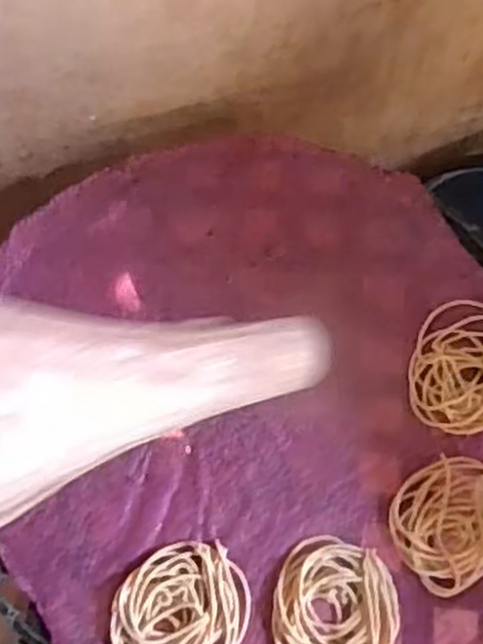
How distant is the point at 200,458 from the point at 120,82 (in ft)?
0.810

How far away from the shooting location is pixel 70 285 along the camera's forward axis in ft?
1.617

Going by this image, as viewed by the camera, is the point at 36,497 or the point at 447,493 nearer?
the point at 36,497

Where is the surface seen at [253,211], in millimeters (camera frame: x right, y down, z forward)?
(7, -74, 513)

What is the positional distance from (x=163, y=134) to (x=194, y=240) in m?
0.104

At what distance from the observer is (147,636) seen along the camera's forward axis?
1.391 feet

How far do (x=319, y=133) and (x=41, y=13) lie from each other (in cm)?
24.9

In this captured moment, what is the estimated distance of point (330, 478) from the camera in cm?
46.1

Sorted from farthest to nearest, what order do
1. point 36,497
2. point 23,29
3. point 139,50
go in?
1. point 139,50
2. point 23,29
3. point 36,497

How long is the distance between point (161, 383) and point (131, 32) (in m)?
0.303

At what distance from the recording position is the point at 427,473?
18.08 inches

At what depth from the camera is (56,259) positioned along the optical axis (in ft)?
1.640

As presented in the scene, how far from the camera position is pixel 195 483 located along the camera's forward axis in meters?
0.456

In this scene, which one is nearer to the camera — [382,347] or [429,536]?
[429,536]

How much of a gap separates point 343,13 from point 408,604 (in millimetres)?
362

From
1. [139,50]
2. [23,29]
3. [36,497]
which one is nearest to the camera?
[36,497]

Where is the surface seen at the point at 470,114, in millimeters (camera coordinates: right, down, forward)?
(190, -174, 649)

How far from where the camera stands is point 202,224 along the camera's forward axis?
0.513 metres

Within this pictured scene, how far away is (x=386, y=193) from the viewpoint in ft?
1.689

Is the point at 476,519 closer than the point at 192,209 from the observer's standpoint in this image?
Yes

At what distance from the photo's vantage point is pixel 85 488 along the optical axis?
45.1cm

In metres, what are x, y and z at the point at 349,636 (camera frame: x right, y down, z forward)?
(0.057, 0.169, 0.426)

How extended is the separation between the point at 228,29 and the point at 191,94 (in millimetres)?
60
